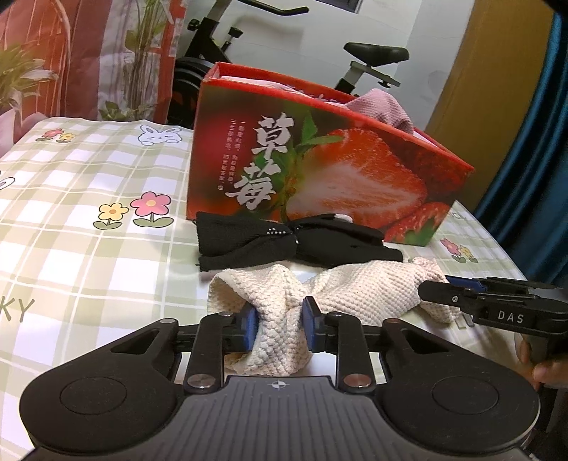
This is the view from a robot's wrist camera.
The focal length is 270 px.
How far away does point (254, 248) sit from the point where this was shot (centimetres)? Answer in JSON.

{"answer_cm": 20.0}

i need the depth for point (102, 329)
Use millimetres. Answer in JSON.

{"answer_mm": 135}

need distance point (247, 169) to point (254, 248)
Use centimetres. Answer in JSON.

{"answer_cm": 6.6}

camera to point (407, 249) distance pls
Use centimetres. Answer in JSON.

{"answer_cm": 30.8}

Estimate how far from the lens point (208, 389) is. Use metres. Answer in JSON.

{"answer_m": 0.057}

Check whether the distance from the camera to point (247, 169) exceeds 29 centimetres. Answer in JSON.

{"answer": false}

